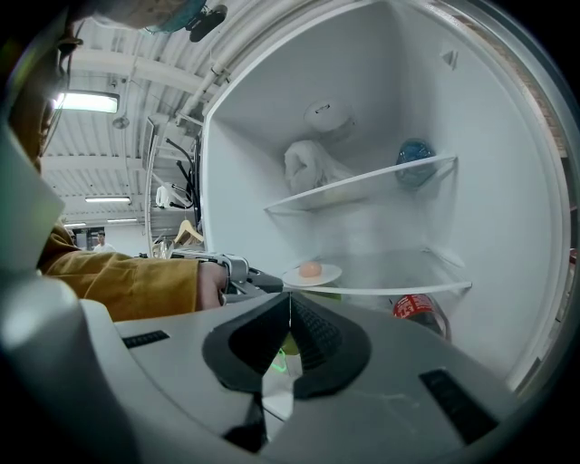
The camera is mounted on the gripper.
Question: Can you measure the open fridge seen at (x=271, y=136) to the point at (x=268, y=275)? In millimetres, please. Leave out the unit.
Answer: 365

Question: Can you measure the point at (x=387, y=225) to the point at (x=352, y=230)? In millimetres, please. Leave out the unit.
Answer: 130

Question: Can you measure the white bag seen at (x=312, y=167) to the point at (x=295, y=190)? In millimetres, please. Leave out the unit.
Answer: 91

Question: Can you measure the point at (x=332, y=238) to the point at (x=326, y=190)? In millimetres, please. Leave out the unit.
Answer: 322

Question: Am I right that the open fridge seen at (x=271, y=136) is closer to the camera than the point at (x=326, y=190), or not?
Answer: Nope.

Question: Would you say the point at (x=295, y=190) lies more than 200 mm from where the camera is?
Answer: Yep.

